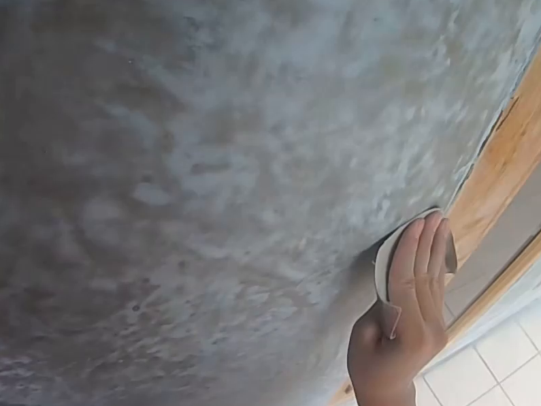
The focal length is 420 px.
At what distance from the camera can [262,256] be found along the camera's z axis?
262 mm

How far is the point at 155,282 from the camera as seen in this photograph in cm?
23.5

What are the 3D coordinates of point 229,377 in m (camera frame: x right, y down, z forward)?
(-0.054, 0.193, 0.442)

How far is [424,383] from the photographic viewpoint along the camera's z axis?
161.2cm

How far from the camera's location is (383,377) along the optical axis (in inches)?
12.71

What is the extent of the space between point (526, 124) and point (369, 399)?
27.2cm

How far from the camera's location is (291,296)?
0.332 metres

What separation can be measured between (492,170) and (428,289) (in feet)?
0.366

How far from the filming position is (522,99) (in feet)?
0.778

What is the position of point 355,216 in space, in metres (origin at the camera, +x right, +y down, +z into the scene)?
(0.055, 0.009, 0.269)

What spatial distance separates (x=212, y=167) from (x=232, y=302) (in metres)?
0.141

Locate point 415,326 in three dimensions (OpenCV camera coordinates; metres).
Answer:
(0.107, 0.095, 0.294)

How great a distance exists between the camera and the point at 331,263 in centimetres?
30.8

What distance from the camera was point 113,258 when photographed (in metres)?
0.202

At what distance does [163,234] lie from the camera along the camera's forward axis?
206mm
